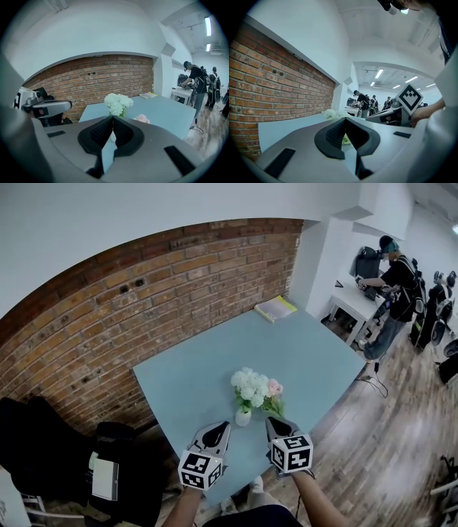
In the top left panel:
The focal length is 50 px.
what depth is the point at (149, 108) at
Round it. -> I'd say 51 cm.
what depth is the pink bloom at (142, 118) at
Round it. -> I'd say 30 cm.
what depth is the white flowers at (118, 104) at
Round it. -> I'd say 18 cm.
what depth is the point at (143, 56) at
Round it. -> I'd say 71 cm.
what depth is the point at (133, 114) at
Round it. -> I'd say 46 cm.
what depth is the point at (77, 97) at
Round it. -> I'd say 71 cm.
